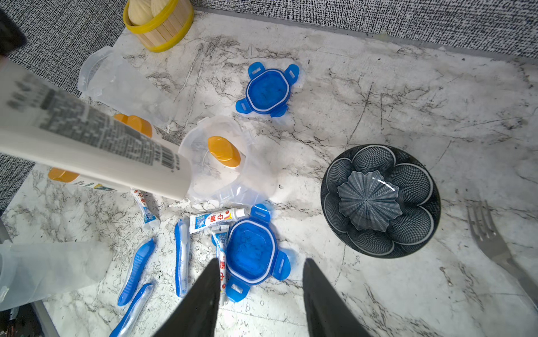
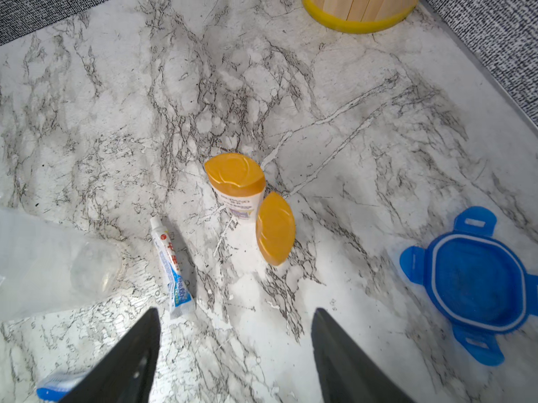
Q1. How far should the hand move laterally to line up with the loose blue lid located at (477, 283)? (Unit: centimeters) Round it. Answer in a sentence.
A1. It comes to 23 cm right.

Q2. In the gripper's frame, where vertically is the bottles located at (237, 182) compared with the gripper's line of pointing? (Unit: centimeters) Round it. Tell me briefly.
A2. Roughly 3 cm up.

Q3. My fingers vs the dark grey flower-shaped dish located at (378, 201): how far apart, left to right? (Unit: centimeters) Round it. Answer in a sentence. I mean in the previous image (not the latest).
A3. It comes to 15 cm right.

